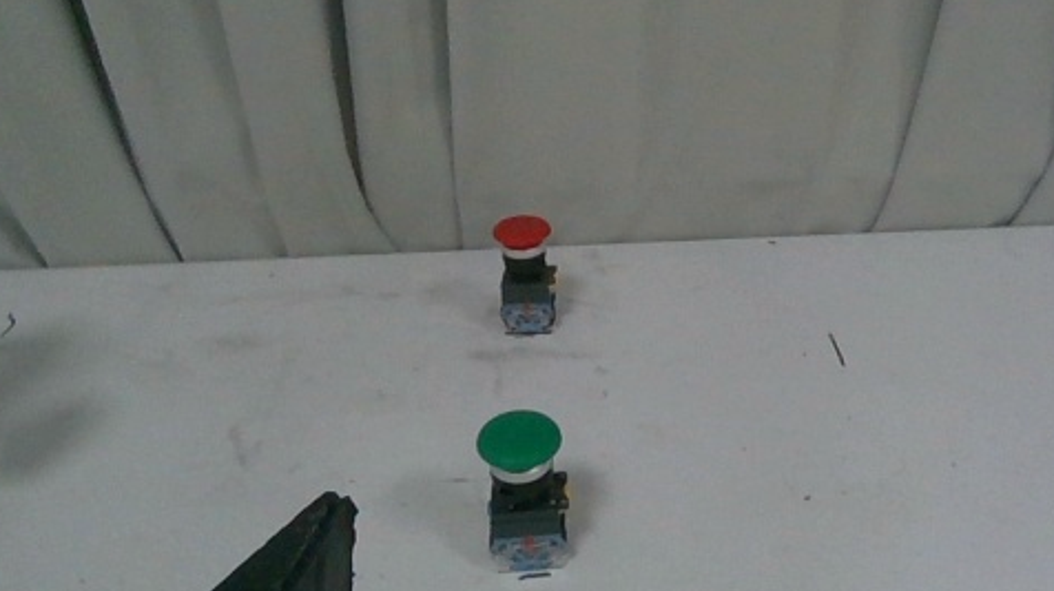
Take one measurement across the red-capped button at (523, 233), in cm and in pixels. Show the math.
Actual span ~ 3.6 cm
Edge pixels: (494, 233), (550, 233)
Span in the image = 550 - 494 = 56 px
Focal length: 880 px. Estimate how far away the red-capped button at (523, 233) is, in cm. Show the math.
Distance = focal length * actual span / span in the image = 880 * 3.6 / 56 = 56.6 cm
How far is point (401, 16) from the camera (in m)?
0.59
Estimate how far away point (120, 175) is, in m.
0.66
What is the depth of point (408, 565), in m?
0.43
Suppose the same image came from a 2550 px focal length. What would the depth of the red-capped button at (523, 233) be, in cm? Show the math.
Distance = focal length * actual span / span in the image = 2550 * 3.6 / 56 = 163.9 cm
